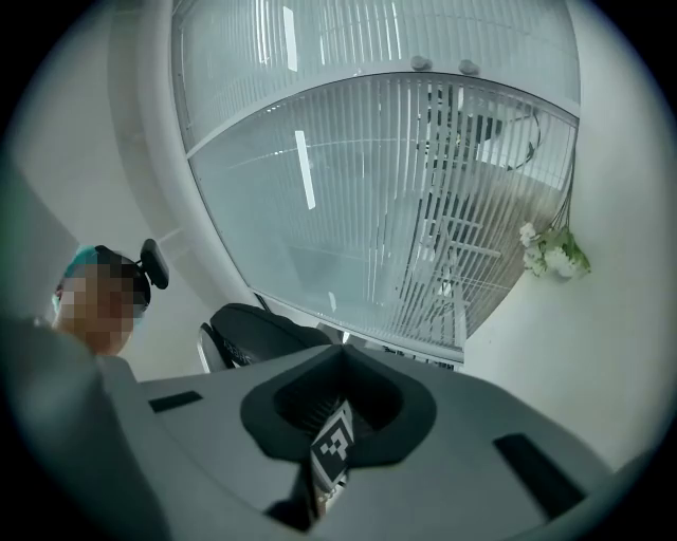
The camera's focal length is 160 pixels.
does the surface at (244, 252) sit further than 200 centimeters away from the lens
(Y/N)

N.

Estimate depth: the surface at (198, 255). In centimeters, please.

145.5 centimeters.

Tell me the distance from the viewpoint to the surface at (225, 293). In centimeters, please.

182.4 centimeters.

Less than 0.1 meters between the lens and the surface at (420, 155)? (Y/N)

N.

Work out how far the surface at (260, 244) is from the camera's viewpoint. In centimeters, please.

79.1 centimeters.

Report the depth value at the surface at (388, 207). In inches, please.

16.4 inches.

